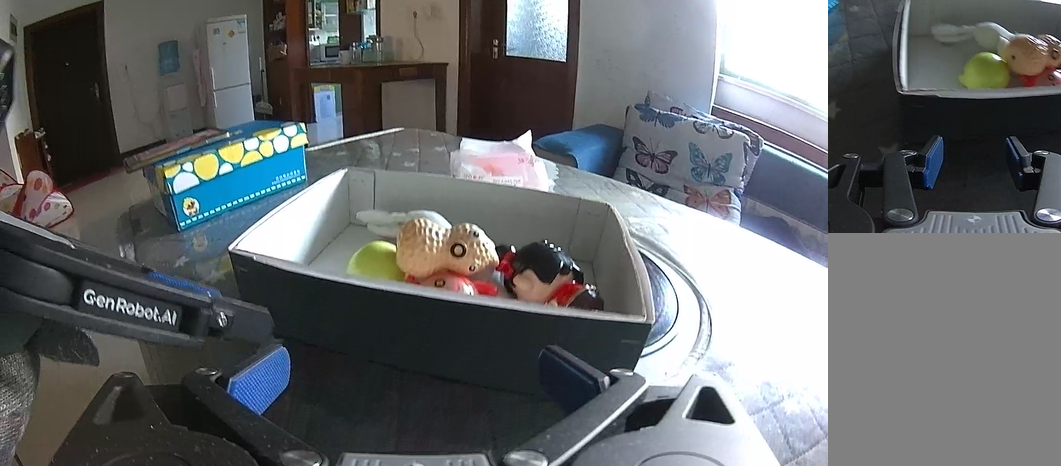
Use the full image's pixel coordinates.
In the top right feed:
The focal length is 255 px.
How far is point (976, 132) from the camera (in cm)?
23.5
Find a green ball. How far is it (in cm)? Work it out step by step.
Location: (985, 70)
Edges: (962, 70), (1009, 70)
Size in the image = 1009 − 962 = 47 px
Actual size ≈ 5.0 cm
Distance = focal length × actual size / size in the image = 255 × 5.0 / 47 = 27.1 cm
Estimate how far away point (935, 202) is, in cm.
19.7
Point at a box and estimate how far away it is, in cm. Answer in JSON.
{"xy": [1018, 110], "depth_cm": 22.0}
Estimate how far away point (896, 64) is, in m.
0.212
